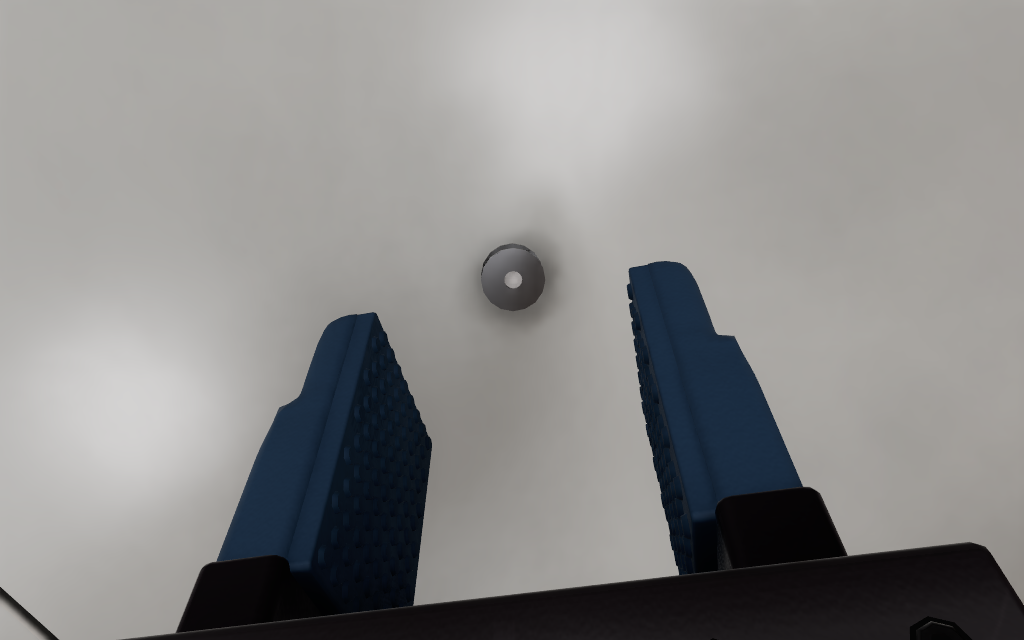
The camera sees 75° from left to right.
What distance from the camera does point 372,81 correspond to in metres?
0.210

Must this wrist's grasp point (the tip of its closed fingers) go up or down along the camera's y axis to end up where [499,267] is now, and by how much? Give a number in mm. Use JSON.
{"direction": "up", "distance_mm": 26}

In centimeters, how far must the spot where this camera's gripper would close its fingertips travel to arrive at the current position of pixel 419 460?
2.7

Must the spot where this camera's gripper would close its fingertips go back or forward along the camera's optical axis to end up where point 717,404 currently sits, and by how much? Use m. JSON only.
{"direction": "back", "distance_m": 0.044}

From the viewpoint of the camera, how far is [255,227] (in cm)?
22.0

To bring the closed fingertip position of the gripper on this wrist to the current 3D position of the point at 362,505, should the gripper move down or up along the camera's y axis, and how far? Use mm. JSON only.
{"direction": "down", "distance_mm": 19}

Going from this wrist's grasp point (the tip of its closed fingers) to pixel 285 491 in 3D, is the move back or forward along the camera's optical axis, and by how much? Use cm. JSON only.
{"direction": "back", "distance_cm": 4.0}

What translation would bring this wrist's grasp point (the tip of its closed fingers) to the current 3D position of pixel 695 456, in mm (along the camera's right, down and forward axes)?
(21, 8, -49)

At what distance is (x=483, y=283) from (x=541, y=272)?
0.019 m

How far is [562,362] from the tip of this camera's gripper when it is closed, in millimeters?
107

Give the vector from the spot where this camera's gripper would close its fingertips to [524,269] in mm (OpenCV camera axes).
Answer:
(3, -25, 86)

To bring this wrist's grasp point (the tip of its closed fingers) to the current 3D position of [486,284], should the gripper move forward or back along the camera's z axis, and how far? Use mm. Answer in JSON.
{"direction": "forward", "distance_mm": 87}

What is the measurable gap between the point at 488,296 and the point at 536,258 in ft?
0.066

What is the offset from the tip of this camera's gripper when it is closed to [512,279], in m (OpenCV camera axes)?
(-0.001, -0.022, 0.088)

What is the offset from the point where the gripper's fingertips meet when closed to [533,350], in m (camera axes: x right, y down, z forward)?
(0.006, 0.002, 0.104)

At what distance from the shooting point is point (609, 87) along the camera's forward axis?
21.3 centimetres

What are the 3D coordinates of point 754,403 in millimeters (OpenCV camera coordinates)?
(31, 11, 86)

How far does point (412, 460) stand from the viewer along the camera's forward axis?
0.424 feet

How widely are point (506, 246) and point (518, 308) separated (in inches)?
0.85

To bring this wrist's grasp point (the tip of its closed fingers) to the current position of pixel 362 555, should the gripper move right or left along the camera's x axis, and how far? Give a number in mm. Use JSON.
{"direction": "left", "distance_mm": 23}
